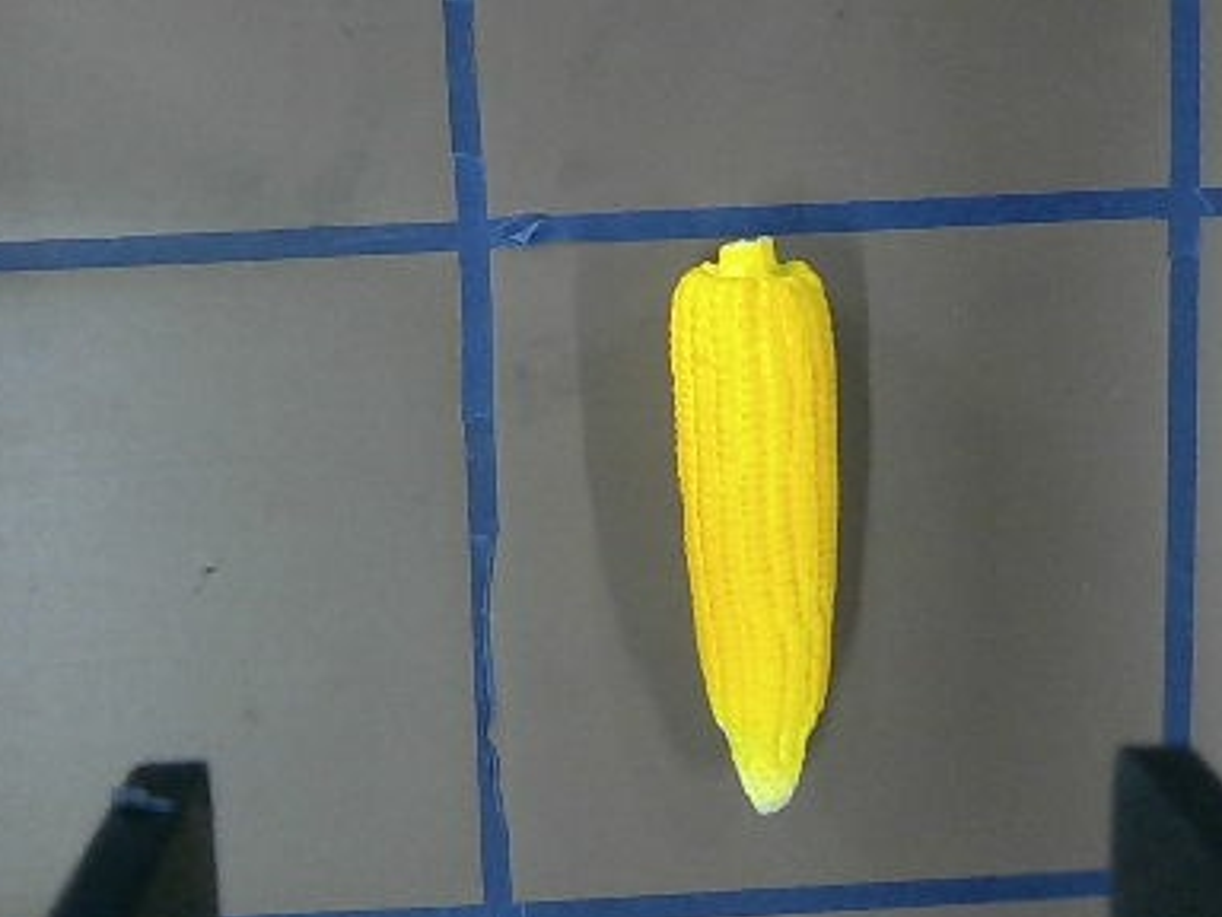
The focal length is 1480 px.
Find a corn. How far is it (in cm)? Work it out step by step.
Location: (752, 339)
Edges: (754, 240), (754, 807)
Size in pixels = 807 - 240 = 567 px
True size: about 18.7 cm
Depth = focal length * true size / size in pixels = 1480 * 18.7 / 567 = 48.8 cm
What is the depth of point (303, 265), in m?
0.484
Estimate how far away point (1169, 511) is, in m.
0.500
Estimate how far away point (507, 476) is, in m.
0.493
